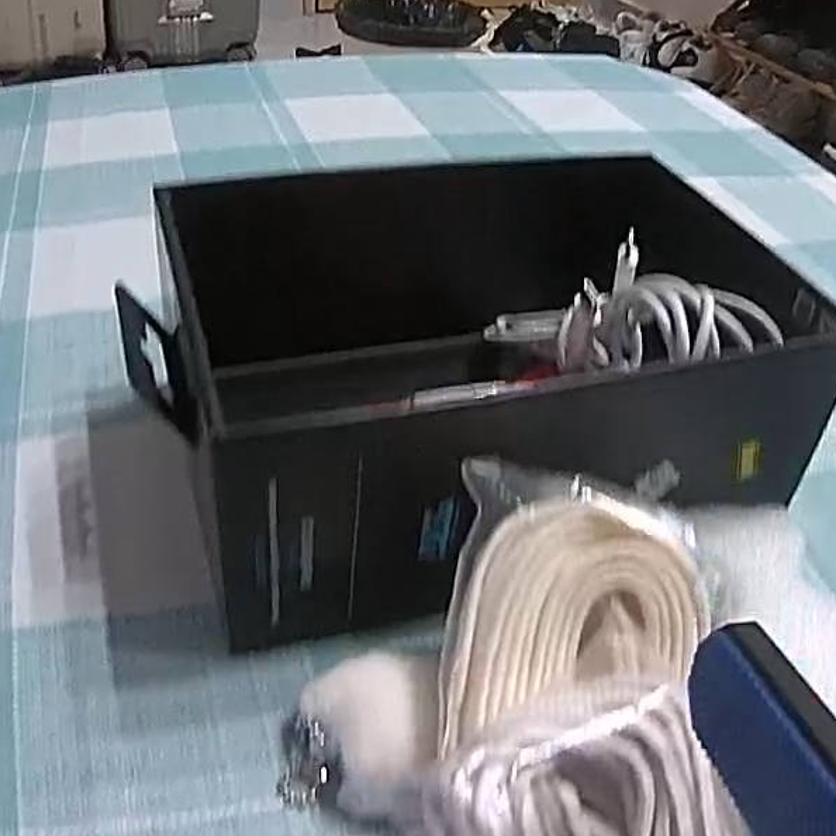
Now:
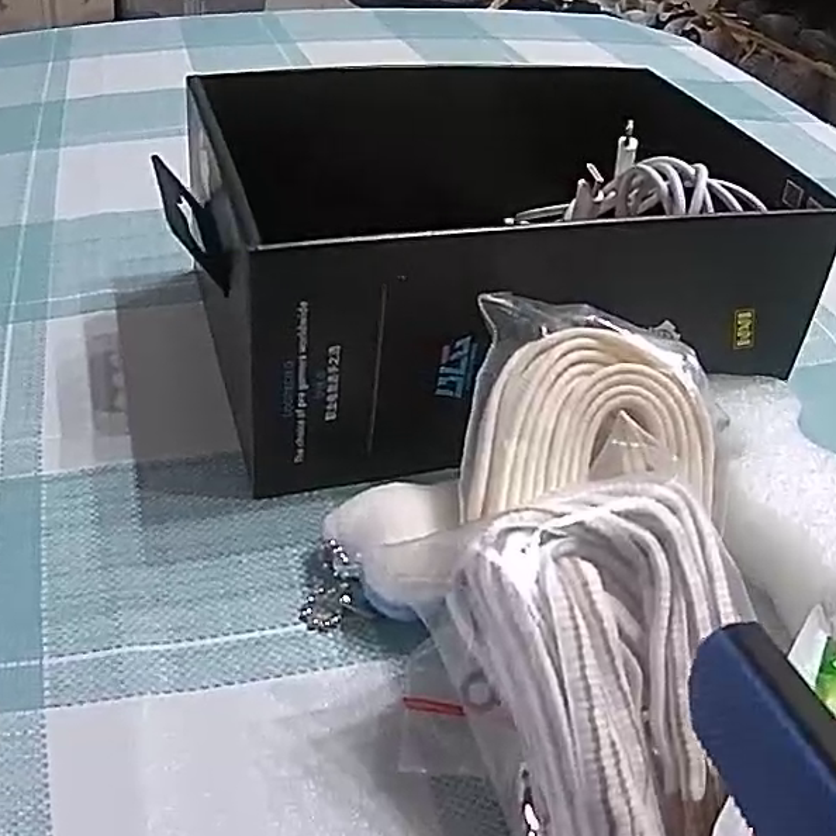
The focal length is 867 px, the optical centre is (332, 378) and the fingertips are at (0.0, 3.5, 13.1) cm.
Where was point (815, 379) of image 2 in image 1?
[821, 490]
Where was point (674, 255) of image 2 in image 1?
[675, 398]
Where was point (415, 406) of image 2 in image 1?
[396, 568]
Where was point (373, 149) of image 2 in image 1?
[355, 257]
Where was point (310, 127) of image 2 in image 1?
[284, 248]
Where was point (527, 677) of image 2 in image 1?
out of view
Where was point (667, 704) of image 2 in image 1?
out of view
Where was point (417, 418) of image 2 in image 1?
[398, 580]
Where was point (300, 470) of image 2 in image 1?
[276, 631]
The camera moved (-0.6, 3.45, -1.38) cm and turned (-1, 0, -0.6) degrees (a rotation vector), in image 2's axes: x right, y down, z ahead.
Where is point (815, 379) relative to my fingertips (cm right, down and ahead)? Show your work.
In image 1: (821, 490)
Lens distortion: too large to triangulate
Depth ≈ 27.3 cm
Right of the camera ≈ 17.1 cm
Down from the camera ≈ 0.0 cm
Offset = (right, down, depth) − fingertips = (17.1, 0.0, 27.3) − (0.0, 3.5, 13.1) = (17.1, -3.5, 14.2) cm
Between the fingers? no
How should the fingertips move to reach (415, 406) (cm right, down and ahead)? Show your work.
In image 1: (396, 568)
Lens distortion: small
Corrected for the turn = (396, 568) rotated by (1, 0, 0.6) degrees = (394, 553)
Parallax in y = 553 − 406 = 147 px
Pixels from centre = 553 − 378 = 175 px
Depth = (focal length × move down − pixels from centre × move ahead) ÷ parallax = (867 × 3.45 − 175 × (-1.38)) ÷ 147 = (2991.15 − (-241.5)) ÷ 147 = 3232.65 ÷ 147 = 22.0 cm
Right of the camera = (x − centre x) × depth ÷ focal length = (415 − 332) × 22.0 ÷ 867 = 2.1 cm
Down from the camera = (y − centre y) × depth ÷ focal length = (406 − 378) × 22.0 ÷ 867 = 0.7 cm
Offset = (right, down, depth) − fingertips = (2.1, 0.7, 22.0) − (0.0, 3.5, 13.1) = (2.1, -2.8, 8.9) cm
Between the fingers? no
